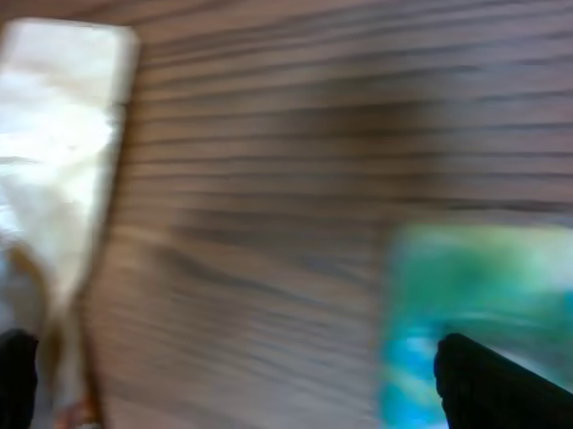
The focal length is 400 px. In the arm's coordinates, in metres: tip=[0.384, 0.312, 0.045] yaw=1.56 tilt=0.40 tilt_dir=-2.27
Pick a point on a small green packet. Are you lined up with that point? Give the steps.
Small green packet: pixel (496, 307)
Spot straight below the gripper: (290, 280)
Offset right in the image ≈ 0.057 m
Offset up in the image ≈ 0.010 m (measured in the arm's xy plane; from this camera angle, the point appears below the landing spot)
Image right, in the arm's axes = (cos(yaw), sin(yaw)) = (cos(1.56), sin(1.56)) = (0.011, 1.000)
Image up, in the arm's axes = (-sin(yaw), cos(yaw)) = (-1.000, 0.011)
Move = offset right × image right + offset up × image up = 0.057 × (0.011, 1.000) + 0.010 × (-1.000, 0.011) = (-0.009, 0.057) m
Target = tip + move = (0.384, 0.312) + (-0.009, 0.057) = (0.375, 0.369) m
Distance to move = √((-0.009)² + 0.057²) = 0.058 m
Lined up (within 0.02 m)? 0.058 ≥ 0.02, so no
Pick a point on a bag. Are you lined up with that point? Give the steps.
Bag: pixel (41, 159)
Spot straight below the gripper: (290, 280)
Offset right in the image ≈ -0.079 m
Offset up in the image ≈ 0.043 m
Image right, in the arm's axes = (cos(yaw), sin(yaw)) = (cos(1.56), sin(1.56)) = (0.011, 1.000)
Image up, in the arm's axes = (-sin(yaw), cos(yaw)) = (-1.000, 0.011)
Move = offset right × image right + offset up × image up = -0.079 × (0.011, 1.000) + 0.043 × (-1.000, 0.011) = (-0.044, -0.079) m
Target = tip + move = (0.384, 0.312) + (-0.044, -0.079) = (0.340, 0.233) m
Distance to move = √((-0.044)² + (-0.079)²) = 0.090 m
Lined up (within 0.02 m)? 0.090 ≥ 0.02, so no
